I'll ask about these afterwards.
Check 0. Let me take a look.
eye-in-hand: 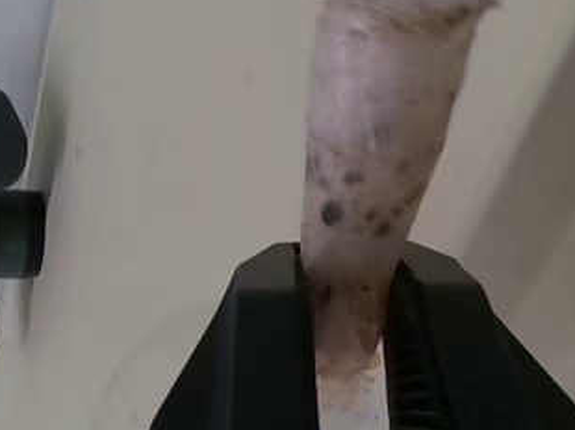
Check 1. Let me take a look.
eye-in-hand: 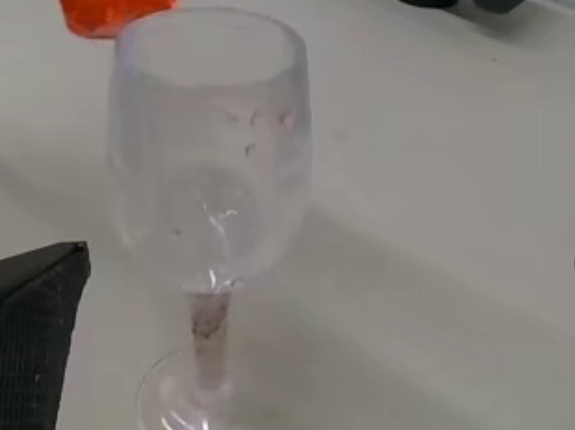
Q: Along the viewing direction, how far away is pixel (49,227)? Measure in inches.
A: Around 16.1 inches
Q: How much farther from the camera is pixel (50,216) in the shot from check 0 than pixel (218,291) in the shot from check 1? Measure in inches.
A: 8.8 inches
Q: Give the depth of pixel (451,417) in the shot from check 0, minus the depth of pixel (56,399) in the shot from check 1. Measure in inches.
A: -0.9 inches
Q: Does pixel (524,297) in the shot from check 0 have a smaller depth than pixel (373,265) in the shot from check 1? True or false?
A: True
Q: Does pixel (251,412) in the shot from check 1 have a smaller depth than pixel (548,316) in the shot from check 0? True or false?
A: False
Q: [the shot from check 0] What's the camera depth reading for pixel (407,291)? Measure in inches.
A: Around 3.2 inches
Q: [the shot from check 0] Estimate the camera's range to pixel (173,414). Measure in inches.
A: Around 2.7 inches
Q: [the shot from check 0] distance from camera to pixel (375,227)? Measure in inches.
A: Around 3.1 inches
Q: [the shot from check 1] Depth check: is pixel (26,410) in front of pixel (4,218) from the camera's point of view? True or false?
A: True
